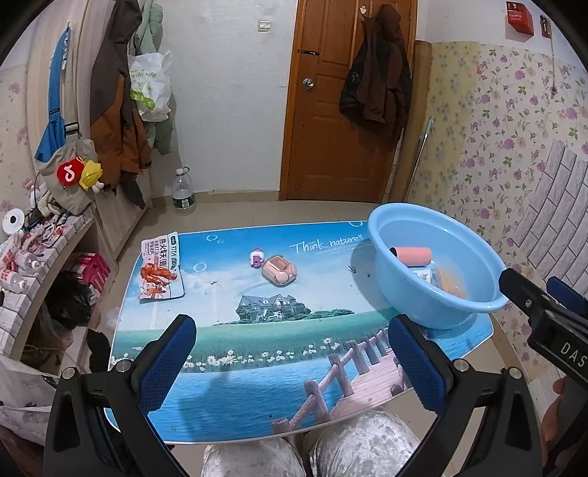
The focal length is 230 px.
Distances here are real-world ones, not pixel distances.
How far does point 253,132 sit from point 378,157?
975 mm

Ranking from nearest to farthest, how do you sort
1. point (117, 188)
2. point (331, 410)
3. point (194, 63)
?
point (331, 410) → point (117, 188) → point (194, 63)

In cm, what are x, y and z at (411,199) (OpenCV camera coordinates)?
(92.5, -31.4, 162.5)

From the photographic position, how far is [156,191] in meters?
1.49

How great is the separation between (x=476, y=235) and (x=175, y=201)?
161.3 centimetres

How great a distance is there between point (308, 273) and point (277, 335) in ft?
0.40

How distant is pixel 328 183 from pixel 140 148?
133.4 centimetres

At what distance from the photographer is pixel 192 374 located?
7.69 inches

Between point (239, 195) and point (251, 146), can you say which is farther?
point (239, 195)

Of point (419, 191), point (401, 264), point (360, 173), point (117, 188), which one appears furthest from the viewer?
point (360, 173)

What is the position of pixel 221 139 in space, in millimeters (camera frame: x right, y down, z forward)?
(-486, -675, 1392)

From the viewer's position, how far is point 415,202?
157.6cm

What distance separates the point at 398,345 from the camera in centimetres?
9.1

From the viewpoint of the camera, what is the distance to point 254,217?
4.994ft

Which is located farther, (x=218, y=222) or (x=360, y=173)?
(x=360, y=173)

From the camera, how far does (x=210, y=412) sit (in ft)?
0.54

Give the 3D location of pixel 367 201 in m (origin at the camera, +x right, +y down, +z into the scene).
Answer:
(0.634, -0.323, 1.898)

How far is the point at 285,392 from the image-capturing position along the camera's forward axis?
194mm

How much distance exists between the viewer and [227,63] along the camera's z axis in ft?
3.56

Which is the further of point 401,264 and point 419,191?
point 419,191

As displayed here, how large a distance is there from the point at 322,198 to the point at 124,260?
1.48 meters

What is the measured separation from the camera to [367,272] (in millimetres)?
364

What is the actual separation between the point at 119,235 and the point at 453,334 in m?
1.44
